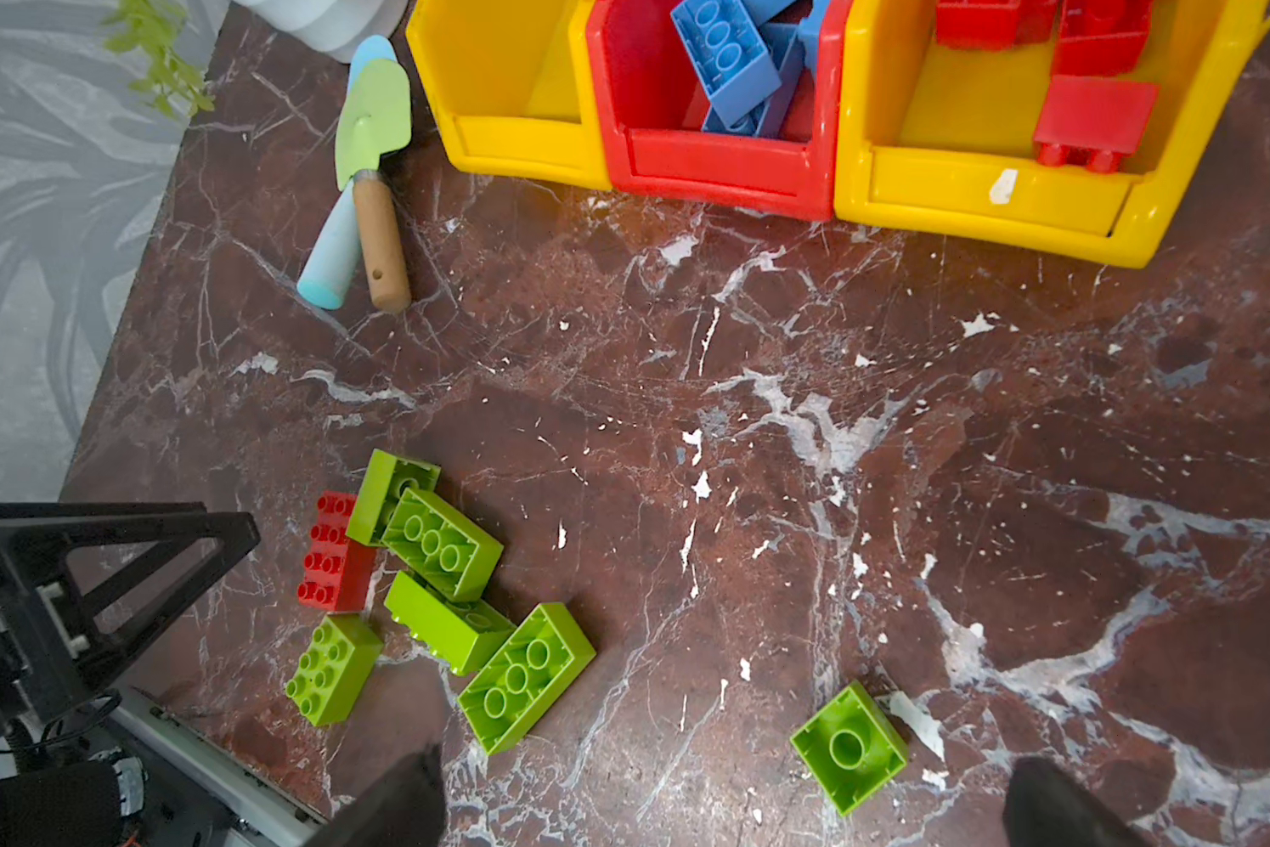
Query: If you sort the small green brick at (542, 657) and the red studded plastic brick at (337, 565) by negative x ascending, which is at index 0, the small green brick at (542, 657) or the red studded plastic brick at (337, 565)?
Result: the small green brick
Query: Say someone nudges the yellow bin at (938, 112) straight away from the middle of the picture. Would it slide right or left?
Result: right
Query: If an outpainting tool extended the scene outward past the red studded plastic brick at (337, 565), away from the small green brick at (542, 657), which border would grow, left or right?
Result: left
